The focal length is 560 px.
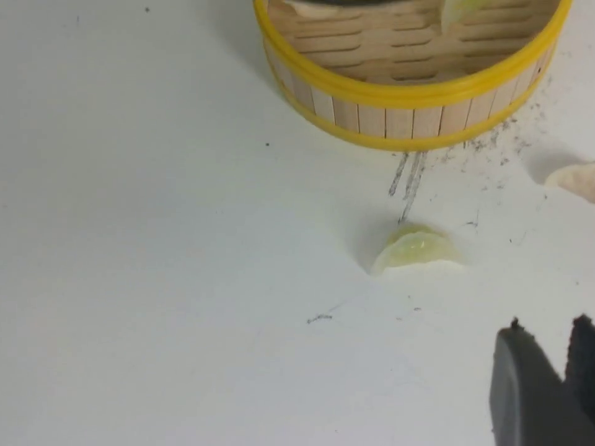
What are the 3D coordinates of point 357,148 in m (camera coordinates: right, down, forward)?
(0.045, -0.056, 0.418)

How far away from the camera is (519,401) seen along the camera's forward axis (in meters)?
0.085

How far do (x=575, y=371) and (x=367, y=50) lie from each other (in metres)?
0.346

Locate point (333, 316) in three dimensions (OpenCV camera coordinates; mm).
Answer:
(24, 61, 368)

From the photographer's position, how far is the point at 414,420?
333mm

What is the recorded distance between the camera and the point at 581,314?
13.49 inches

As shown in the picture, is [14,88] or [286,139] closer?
[286,139]

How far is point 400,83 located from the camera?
398mm

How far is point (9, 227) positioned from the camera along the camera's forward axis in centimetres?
43.7

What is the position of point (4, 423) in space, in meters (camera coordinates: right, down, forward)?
(-0.190, 0.130, 0.375)

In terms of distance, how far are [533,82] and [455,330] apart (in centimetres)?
18.9

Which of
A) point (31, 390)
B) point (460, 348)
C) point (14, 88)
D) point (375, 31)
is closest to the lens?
point (460, 348)

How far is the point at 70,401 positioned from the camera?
0.373 metres

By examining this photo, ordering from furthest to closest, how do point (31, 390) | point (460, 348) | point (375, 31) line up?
point (375, 31) → point (31, 390) → point (460, 348)

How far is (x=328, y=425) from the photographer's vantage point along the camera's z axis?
1.118 ft

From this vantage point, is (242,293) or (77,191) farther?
(77,191)

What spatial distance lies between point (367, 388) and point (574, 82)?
10.75 inches

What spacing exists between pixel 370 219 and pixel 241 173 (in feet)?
0.343

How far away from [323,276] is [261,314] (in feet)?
0.160

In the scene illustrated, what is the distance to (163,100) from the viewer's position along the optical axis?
0.467 metres

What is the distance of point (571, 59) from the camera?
42.3 centimetres

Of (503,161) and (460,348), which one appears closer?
(460,348)

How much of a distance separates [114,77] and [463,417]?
380mm
